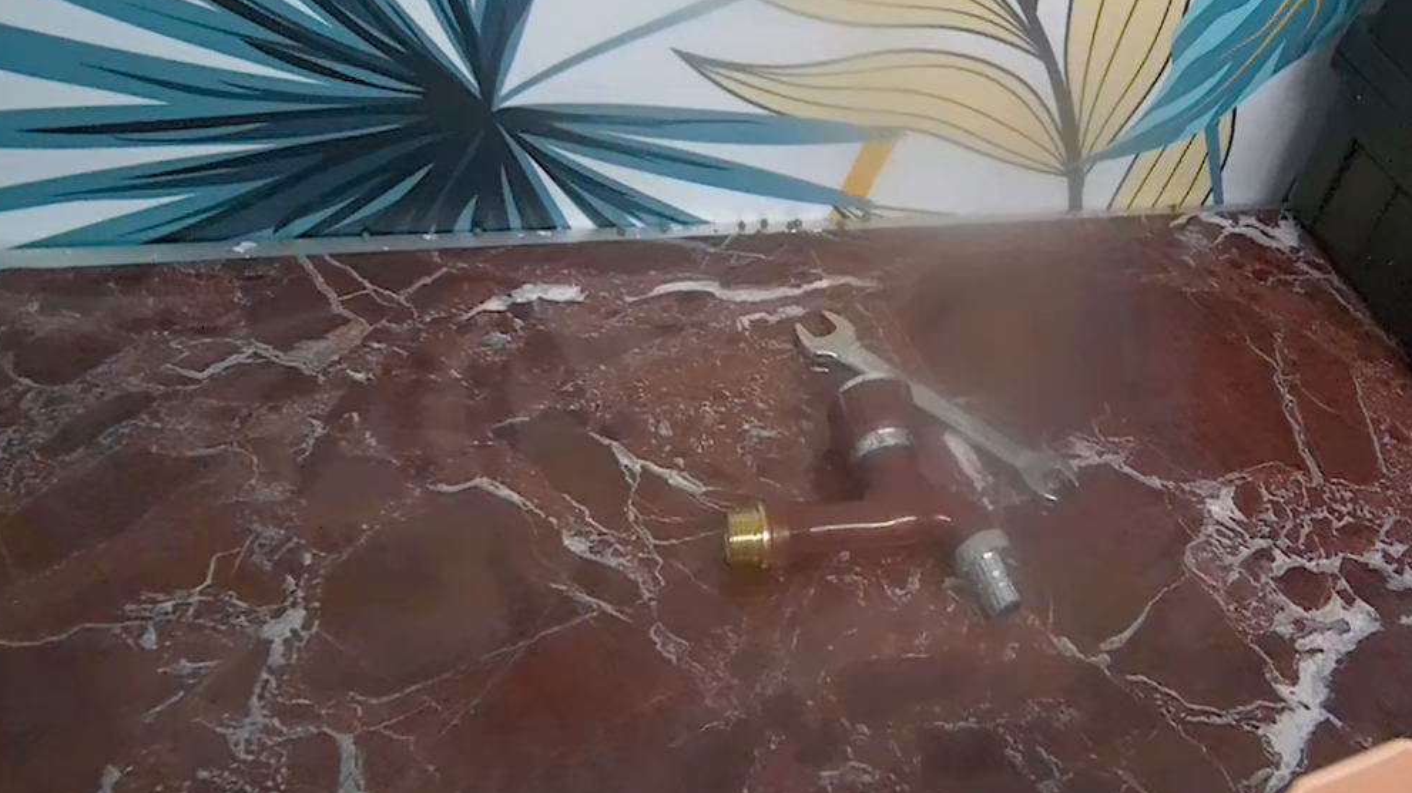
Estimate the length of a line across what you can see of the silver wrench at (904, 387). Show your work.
Actual size ≈ 14.5 cm
Opposite edges: (805, 323), (1065, 491)
Apparent size = √((1065 - 805)² + (491 - 323)²) = 310 px
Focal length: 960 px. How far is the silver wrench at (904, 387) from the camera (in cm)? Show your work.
Distance = focal length × actual size / apparent size = 960 × 14.5 / 310 = 44.9 cm
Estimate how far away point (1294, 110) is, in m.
0.62
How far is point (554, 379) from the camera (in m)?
0.43
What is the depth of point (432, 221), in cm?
50.3
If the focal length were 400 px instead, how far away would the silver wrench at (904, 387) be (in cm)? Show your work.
Distance = focal length × actual size / apparent size = 400 × 14.5 / 310 = 18.7 cm
